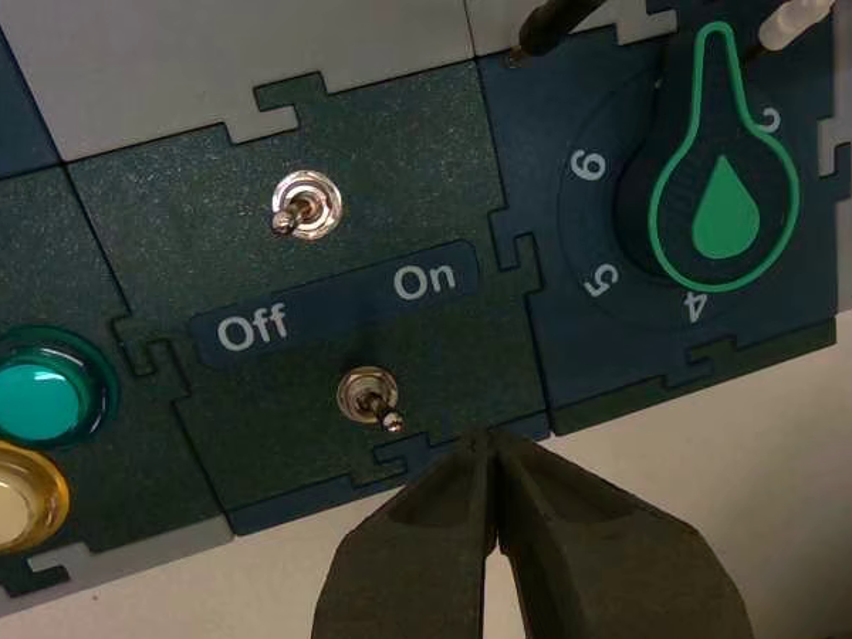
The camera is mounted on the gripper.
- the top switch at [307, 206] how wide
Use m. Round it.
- The top switch at [307, 206]: about 0.02 m.
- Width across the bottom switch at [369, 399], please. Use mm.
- It's about 17 mm across.
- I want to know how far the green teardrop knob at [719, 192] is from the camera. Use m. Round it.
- I'd estimate 0.15 m.
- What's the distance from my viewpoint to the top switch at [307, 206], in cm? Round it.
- About 15 cm from the camera.
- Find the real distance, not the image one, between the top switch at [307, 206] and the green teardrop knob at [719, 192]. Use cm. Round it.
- Roughly 10 cm.
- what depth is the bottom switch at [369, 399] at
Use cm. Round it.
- That's 17 cm.
